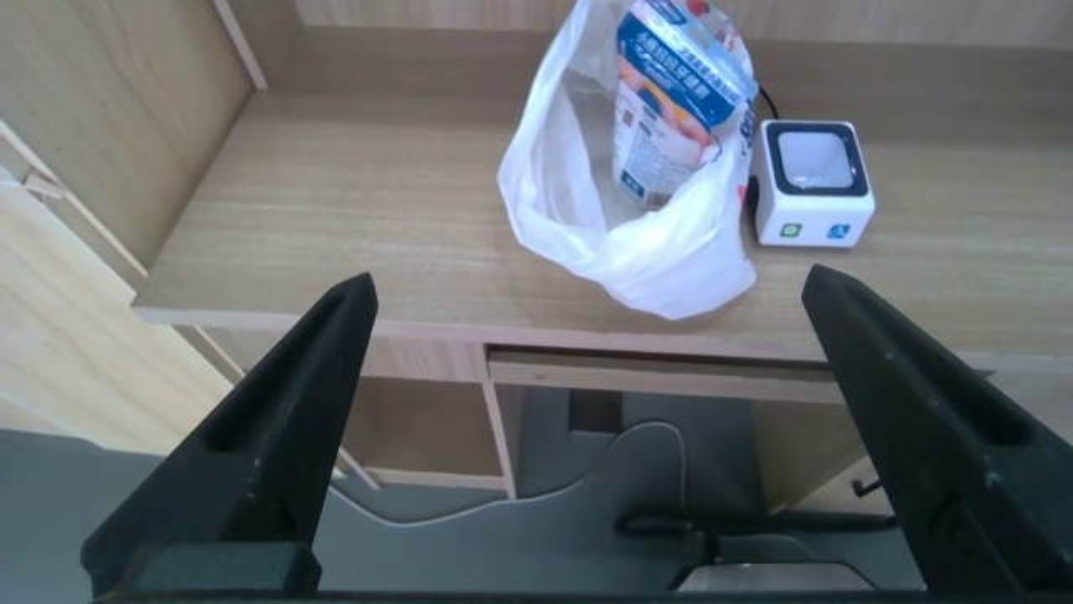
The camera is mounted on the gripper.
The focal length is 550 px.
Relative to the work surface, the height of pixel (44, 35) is 172 millimeters.
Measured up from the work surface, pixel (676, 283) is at 54 millimeters.
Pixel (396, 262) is 0 millimeters above the work surface.
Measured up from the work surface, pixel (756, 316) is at 0 millimeters.
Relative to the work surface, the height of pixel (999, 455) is 335 millimeters.
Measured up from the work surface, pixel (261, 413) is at 325 millimeters.
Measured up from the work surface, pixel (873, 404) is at 315 millimeters.
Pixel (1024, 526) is 337 millimeters above the work surface.
